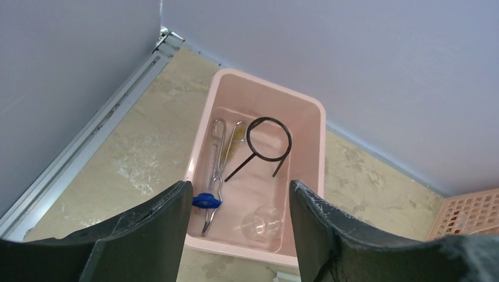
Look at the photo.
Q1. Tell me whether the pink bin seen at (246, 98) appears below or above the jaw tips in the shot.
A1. Above

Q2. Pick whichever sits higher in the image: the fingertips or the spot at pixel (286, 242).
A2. The fingertips

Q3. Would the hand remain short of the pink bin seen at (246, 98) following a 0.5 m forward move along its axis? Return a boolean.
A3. False

